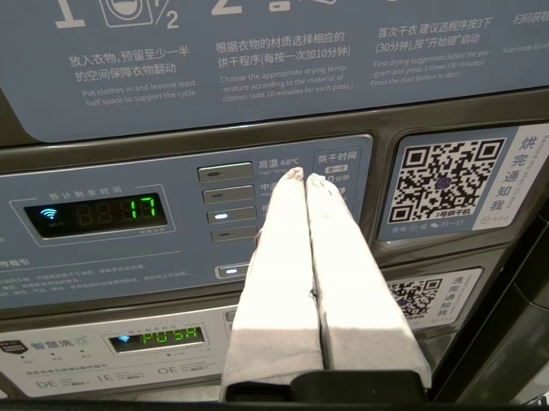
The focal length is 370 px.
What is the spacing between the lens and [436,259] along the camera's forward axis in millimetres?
335

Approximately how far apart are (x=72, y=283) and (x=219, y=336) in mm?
145

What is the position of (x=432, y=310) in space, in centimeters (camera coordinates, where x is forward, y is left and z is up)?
(39.4, -16.8, -11.1)

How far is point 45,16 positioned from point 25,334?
27.3 cm

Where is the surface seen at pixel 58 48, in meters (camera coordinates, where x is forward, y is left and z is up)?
(0.175, 0.102, 0.075)

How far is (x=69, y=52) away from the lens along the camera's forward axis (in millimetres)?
176

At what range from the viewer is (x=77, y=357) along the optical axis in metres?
0.350

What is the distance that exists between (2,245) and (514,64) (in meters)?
0.343

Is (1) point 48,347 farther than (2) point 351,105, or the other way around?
(1) point 48,347

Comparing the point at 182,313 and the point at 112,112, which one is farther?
the point at 182,313

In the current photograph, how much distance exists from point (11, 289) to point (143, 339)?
12.0cm

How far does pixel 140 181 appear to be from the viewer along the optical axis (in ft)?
0.748

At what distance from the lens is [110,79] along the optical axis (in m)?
0.187

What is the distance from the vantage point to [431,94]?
0.724 feet

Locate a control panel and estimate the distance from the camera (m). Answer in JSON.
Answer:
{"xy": [132, 228], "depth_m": 0.252}

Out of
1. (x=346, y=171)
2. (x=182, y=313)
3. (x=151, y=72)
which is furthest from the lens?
(x=182, y=313)

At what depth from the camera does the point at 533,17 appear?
0.662ft

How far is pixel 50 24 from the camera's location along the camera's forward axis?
0.552ft

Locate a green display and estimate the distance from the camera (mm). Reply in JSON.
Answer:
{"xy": [96, 214], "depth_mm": 240}
